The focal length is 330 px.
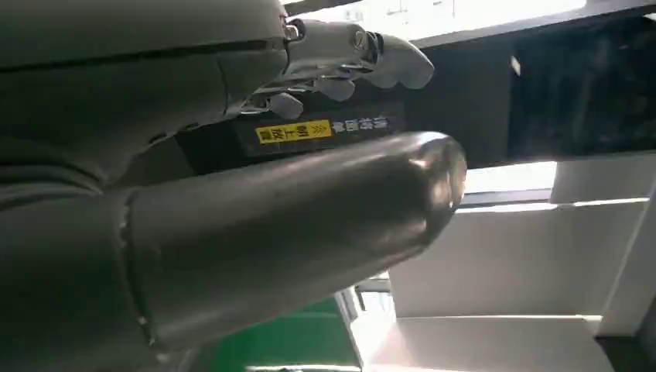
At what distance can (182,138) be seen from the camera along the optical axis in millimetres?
365

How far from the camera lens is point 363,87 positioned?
0.296 metres

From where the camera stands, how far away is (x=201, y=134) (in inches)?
14.07
